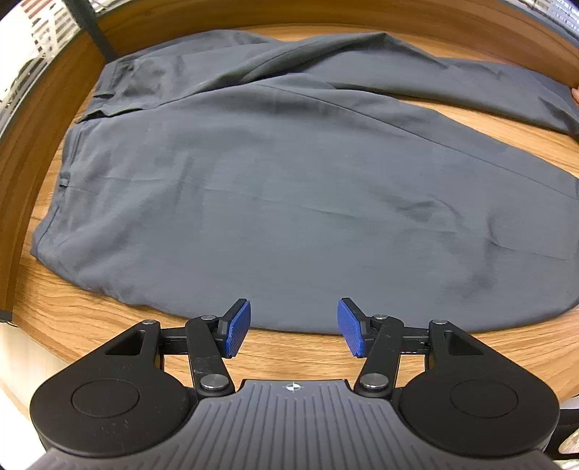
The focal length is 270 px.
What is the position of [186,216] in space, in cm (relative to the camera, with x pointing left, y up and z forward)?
(10.9, 2.7, 25.5)

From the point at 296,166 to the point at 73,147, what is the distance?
348 millimetres

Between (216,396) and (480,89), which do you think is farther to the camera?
(480,89)

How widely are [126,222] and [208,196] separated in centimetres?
10.4

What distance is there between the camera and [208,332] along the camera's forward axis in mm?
89

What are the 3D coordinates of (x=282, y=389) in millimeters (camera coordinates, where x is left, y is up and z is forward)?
(3, -36, 60)

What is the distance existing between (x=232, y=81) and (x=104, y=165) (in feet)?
0.670

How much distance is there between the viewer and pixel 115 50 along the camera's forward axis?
1.285 feet

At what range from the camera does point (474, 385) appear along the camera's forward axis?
5.2 centimetres

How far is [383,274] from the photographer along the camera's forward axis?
0.740 feet

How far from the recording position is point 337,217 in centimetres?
24.4

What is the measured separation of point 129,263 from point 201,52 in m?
0.332

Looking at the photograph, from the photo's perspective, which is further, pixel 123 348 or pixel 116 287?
pixel 116 287

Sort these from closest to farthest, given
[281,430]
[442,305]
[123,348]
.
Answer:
[281,430], [123,348], [442,305]

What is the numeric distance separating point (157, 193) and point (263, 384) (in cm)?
26.4

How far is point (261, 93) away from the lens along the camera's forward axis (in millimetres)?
283

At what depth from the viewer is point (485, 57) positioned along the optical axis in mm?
315

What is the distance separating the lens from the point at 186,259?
0.796ft

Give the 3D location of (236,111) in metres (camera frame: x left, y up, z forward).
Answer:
(0.070, 0.158, 0.291)

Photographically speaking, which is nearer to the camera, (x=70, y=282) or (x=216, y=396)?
(x=216, y=396)

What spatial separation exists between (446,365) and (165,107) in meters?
0.388

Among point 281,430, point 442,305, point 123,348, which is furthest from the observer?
point 442,305

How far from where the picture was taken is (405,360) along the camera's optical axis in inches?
8.00
